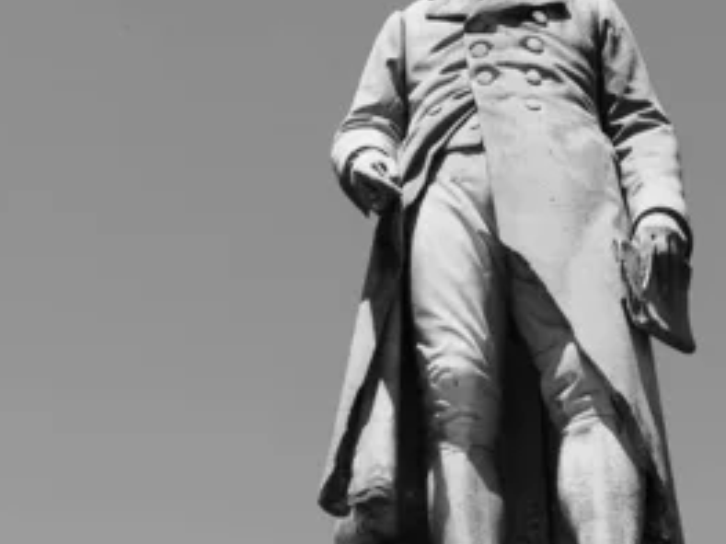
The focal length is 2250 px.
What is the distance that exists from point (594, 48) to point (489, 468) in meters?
2.26

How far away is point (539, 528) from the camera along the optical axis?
30.3 feet

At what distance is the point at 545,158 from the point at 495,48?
2.26ft

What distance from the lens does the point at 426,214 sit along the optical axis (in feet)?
31.2

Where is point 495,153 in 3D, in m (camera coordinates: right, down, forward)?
(0.56, -0.50, 9.53)

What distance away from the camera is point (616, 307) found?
9183 millimetres

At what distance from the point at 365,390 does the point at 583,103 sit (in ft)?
5.61

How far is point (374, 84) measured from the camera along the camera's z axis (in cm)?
1013

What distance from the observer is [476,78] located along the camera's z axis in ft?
32.3

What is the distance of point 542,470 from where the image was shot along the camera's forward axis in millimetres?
9316

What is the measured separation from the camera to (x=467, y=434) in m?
8.93

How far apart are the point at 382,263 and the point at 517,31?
50.7 inches

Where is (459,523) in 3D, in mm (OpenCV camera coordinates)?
(376, 979, 8761)

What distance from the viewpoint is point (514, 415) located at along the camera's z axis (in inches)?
371

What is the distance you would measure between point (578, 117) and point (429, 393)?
4.98ft

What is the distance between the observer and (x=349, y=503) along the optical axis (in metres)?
9.08

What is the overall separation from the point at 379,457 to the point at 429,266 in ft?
2.77

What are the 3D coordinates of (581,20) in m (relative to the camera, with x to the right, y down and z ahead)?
(0.99, -1.14, 10.21)
